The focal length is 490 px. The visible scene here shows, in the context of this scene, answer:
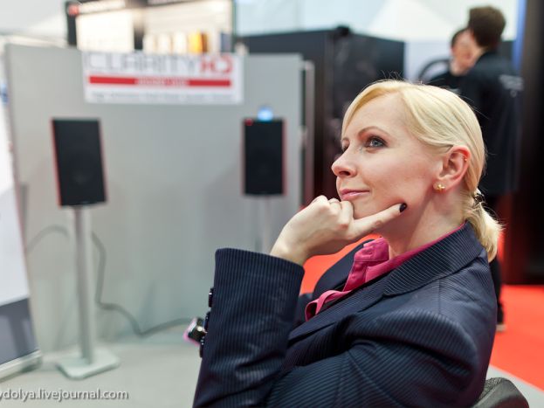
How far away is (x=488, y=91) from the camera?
2.84m

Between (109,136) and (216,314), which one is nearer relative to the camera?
(216,314)

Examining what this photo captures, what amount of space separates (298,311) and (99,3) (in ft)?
14.8

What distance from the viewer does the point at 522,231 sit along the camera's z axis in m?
3.78

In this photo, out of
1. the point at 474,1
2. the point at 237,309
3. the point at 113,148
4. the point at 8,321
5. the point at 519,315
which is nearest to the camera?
the point at 237,309

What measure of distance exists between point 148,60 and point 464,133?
209 centimetres

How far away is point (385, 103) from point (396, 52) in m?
5.57

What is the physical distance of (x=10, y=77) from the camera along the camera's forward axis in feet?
7.80

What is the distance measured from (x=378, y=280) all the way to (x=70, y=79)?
2.11 m

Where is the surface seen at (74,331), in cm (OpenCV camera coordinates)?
(-112, 72, 277)

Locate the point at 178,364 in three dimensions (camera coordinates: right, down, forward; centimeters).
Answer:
(-50, 86, 262)

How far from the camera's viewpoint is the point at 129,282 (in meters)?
2.91

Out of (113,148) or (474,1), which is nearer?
(113,148)

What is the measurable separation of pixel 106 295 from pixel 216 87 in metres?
1.38

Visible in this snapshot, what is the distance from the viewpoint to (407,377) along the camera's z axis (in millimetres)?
839

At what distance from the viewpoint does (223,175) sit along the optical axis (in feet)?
10.1

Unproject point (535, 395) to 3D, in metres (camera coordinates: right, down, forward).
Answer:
(1.21, 0.88, 2.28)

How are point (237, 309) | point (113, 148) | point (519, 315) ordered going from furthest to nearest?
point (519, 315) > point (113, 148) > point (237, 309)

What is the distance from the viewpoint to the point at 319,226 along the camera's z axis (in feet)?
3.43

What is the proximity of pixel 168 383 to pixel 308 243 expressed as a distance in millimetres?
1692

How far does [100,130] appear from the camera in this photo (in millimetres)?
2443

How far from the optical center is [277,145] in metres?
2.84

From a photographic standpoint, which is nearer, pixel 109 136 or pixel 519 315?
pixel 109 136
